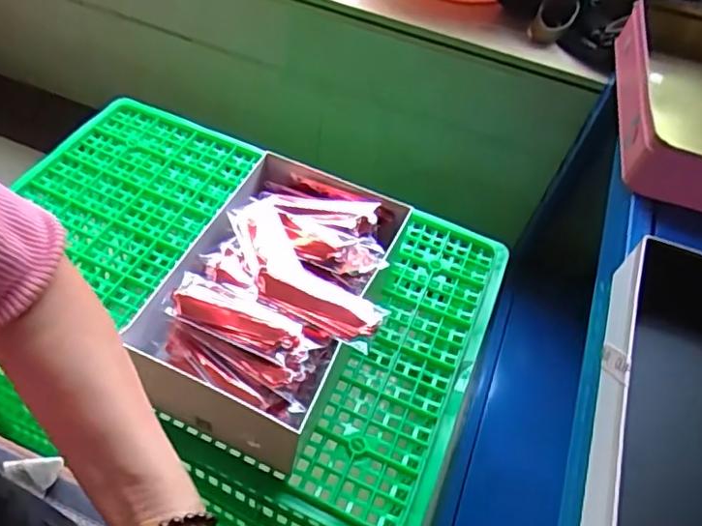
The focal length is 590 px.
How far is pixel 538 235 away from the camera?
1.150 m

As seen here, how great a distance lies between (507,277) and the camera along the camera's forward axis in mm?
1229

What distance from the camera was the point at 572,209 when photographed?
1.068m

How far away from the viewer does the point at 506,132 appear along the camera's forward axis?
3.832 feet

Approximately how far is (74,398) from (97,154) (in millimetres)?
635

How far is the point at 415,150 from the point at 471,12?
1.042 ft

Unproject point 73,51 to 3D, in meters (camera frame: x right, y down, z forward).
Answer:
(-0.663, -0.505, 1.367)

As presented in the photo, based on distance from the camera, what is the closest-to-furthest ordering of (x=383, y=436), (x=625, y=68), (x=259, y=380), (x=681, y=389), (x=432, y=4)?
(x=681, y=389) < (x=259, y=380) < (x=383, y=436) < (x=625, y=68) < (x=432, y=4)

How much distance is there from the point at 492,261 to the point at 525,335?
0.370 m

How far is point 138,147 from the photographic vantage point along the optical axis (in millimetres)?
885

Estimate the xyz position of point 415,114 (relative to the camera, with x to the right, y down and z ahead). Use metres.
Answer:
(0.134, -0.308, 1.239)

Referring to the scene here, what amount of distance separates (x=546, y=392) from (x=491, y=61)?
22.71 inches

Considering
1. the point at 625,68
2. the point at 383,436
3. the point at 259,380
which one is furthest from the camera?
the point at 625,68

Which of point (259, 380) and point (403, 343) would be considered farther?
point (403, 343)

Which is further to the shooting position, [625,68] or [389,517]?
[625,68]

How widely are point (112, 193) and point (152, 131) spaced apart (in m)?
0.147

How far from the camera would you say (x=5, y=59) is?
152.4cm

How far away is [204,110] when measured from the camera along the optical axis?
129.2 centimetres

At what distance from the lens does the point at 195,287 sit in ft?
2.015

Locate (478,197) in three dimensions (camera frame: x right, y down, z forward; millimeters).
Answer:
(289, -149, 1367)

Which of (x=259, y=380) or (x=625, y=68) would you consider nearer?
(x=259, y=380)

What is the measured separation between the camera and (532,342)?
44.18 inches

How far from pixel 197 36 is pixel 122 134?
1.410 feet
